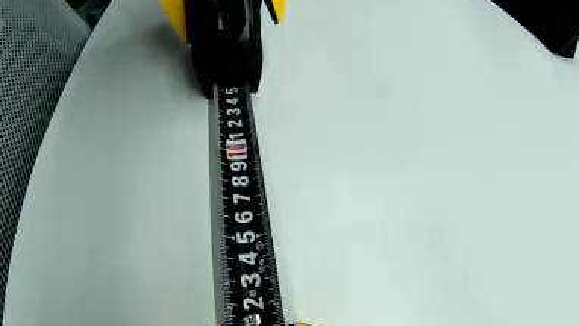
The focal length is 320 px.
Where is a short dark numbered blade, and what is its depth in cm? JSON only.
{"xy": [249, 275], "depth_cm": 13.1}
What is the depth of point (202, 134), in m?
0.182
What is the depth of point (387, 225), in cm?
14.6
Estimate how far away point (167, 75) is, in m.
0.215
